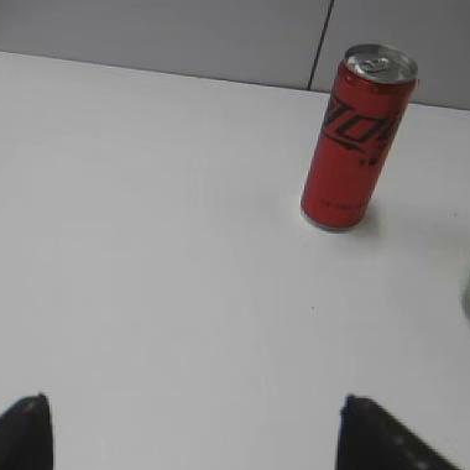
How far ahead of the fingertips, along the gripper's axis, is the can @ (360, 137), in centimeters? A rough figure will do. Approx. 37 centimeters.
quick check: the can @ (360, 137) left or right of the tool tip Right.
